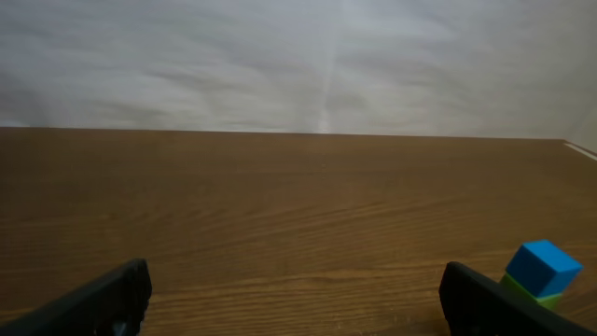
L/R of the blue cube @ [543, 266] w.r.t. gripper	right
end effector to the blue cube @ [543, 266] axial	0.138m
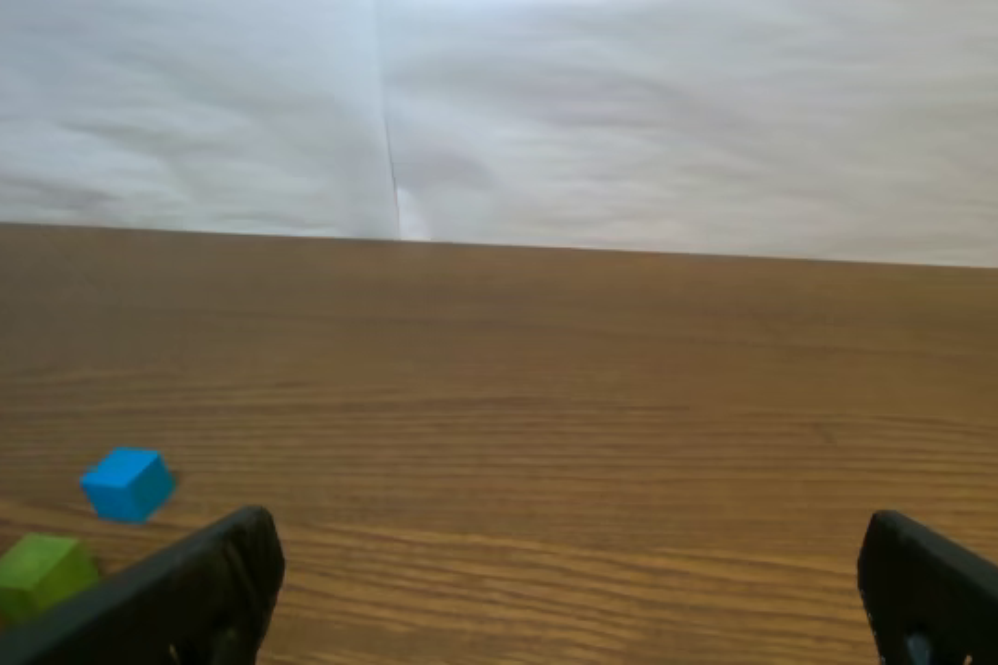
L/R of the green cube @ [34, 573] w.r.t. gripper	left
end effector to the green cube @ [34, 573] axial	0.102m
